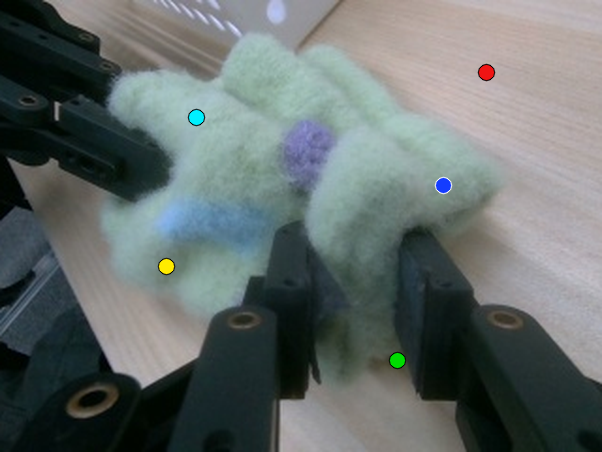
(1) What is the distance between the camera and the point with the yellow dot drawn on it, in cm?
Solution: Approximately 10.9 cm
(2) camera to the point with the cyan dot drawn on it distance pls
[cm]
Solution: Approximately 11.4 cm
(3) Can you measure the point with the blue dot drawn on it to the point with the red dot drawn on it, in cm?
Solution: Approximately 7.5 cm
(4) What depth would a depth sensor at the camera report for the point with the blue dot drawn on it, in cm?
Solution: Approximately 8.5 cm
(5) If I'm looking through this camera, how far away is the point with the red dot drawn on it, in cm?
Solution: Approximately 13.6 cm
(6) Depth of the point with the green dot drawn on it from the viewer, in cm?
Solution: Approximately 10.3 cm
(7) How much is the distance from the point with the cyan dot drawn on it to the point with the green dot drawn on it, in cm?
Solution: Approximately 8.4 cm
